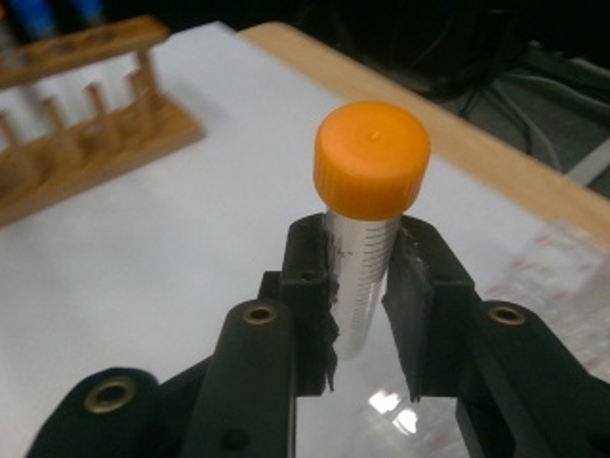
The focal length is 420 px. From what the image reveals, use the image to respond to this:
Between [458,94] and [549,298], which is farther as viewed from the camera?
[458,94]

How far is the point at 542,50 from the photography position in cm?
187.5

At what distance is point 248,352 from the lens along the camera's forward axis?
0.061 metres

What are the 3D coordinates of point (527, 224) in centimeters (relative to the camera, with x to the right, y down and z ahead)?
(17.2, -0.4, 31.5)

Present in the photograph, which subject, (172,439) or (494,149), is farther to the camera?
(494,149)

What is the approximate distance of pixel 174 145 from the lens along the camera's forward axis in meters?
0.359

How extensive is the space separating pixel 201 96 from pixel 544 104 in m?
1.618

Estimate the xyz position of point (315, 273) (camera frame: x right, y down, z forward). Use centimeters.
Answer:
(0.2, 0.8, 7.6)

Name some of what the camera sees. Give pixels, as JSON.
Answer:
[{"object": "wooden rack", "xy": [48, 144]}]

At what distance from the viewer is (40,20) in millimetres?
278

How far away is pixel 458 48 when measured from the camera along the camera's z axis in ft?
4.588

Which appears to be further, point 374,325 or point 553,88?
point 553,88

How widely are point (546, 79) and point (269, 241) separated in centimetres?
186.9

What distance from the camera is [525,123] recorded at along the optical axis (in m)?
1.504

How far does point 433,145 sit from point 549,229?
0.688 feet

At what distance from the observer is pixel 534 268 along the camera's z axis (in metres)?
0.203

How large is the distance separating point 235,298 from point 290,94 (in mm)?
247

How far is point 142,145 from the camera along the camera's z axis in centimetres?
34.3
